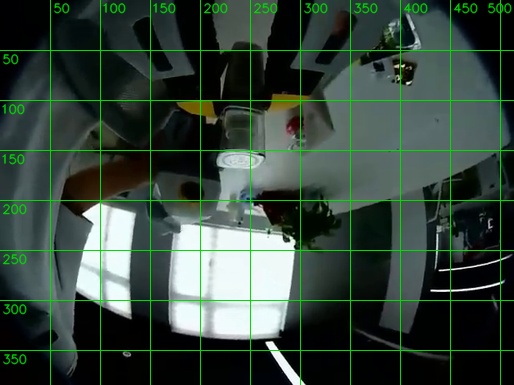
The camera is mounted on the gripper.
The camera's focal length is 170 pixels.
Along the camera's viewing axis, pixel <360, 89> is 0.27 m out.
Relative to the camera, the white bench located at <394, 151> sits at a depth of 0.44 m.
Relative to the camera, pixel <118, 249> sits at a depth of 1.89 m.
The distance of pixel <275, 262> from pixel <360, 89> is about 2.43 m.
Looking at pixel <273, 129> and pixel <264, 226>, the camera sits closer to pixel <273, 129>.
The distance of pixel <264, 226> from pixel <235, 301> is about 1.22 m.
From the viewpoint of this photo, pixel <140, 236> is 2.03 m away.
